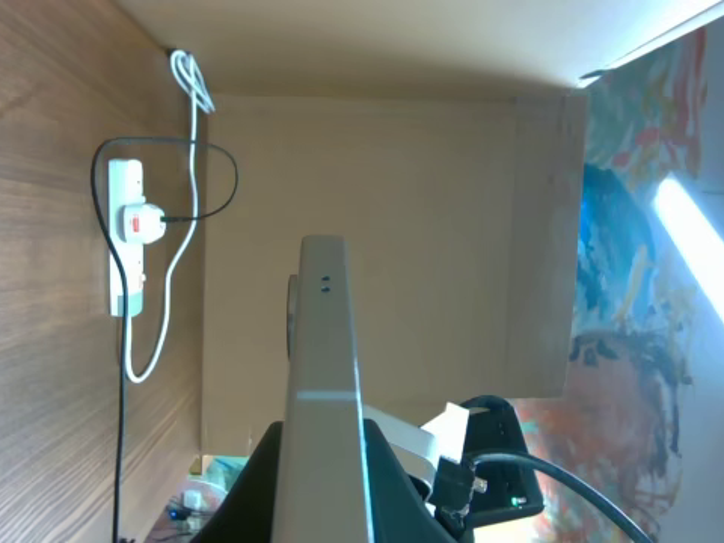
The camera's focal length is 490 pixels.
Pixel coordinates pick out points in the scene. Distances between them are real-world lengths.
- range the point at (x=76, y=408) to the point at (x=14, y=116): 12.7 in
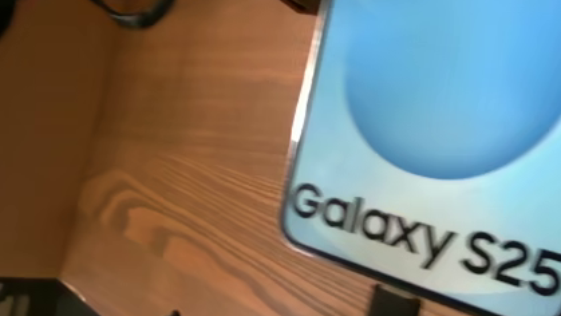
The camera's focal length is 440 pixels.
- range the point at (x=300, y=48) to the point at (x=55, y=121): 21.3 in
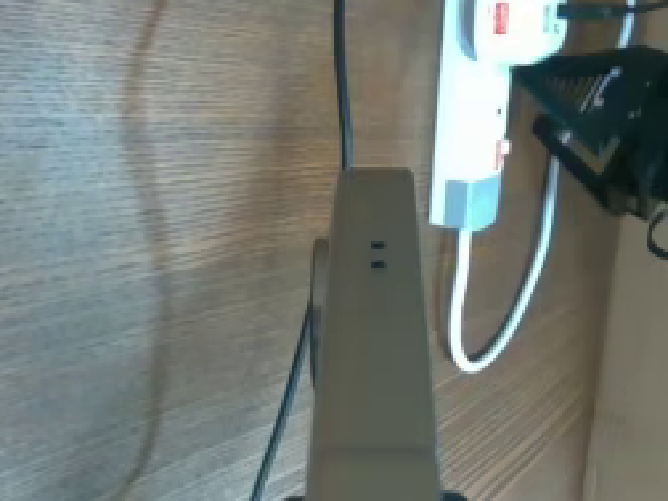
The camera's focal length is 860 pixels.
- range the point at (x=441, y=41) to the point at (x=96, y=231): 10.1 in
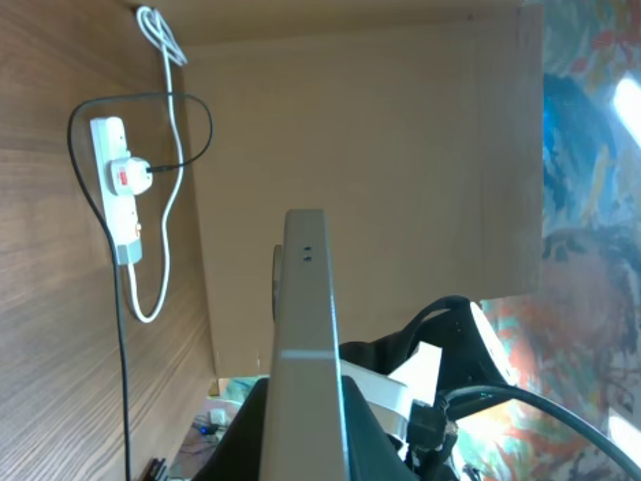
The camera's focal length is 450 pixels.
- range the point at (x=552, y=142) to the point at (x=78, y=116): 95.7 in
